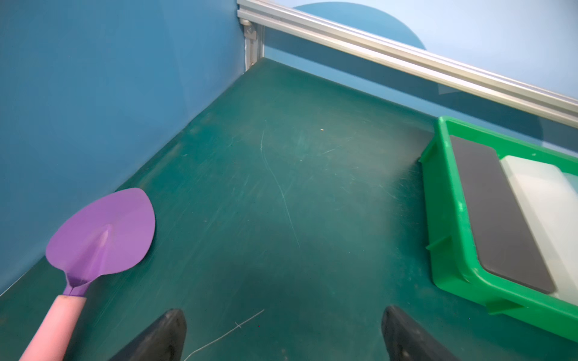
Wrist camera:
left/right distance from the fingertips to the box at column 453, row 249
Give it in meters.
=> right 0.159
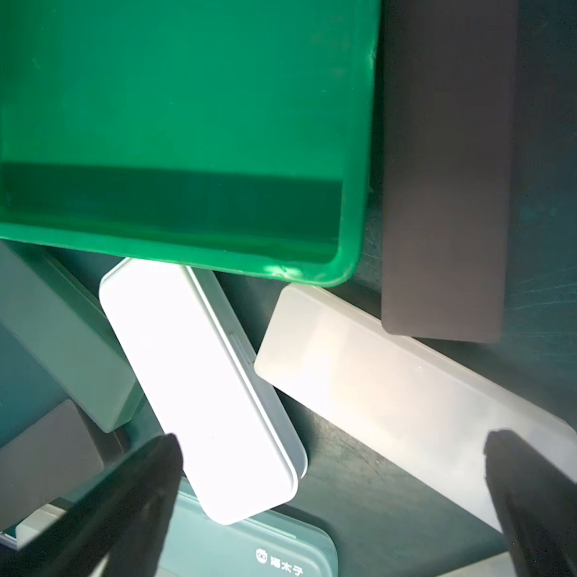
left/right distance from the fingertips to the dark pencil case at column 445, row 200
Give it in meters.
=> right 0.063
